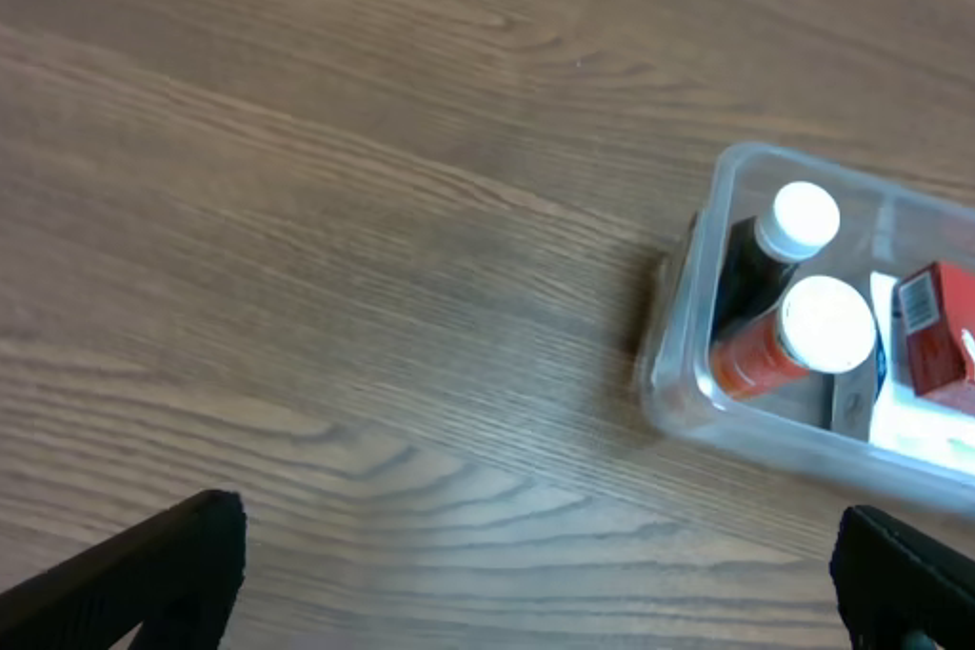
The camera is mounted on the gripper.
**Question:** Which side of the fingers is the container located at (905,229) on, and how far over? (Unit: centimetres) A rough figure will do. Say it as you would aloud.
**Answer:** right: eighteen centimetres

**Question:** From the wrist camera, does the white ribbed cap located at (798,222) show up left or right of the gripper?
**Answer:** right

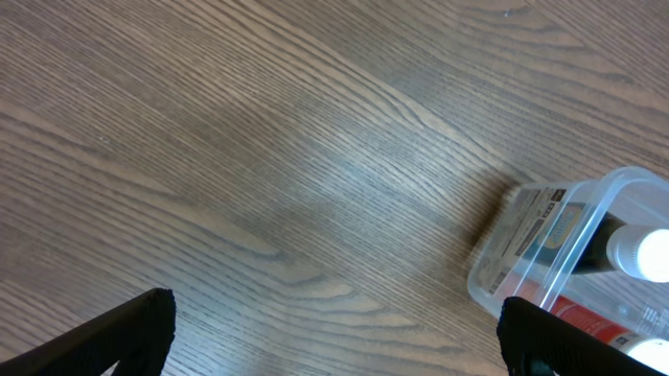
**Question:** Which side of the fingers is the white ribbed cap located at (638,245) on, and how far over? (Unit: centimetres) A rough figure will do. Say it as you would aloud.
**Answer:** right: sixteen centimetres

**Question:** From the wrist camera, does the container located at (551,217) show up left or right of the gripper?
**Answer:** right

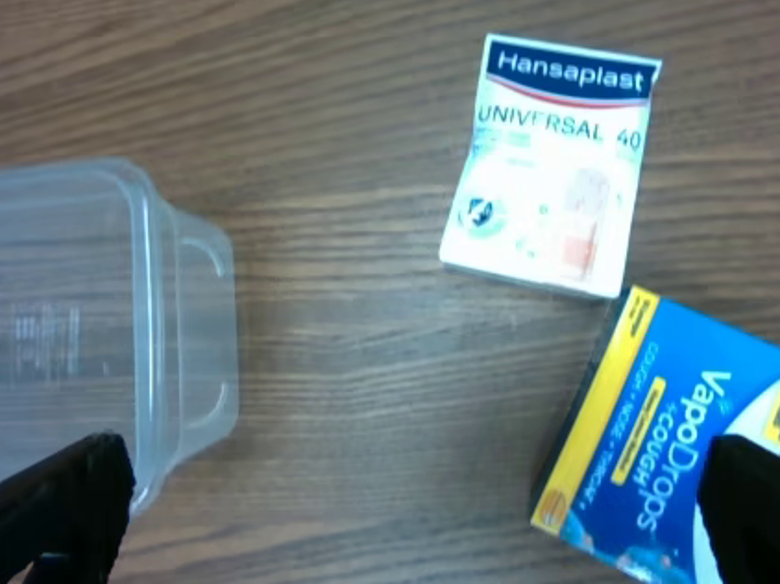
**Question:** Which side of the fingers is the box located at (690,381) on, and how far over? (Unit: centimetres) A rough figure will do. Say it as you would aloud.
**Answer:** right: twelve centimetres

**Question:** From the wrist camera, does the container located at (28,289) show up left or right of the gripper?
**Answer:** left

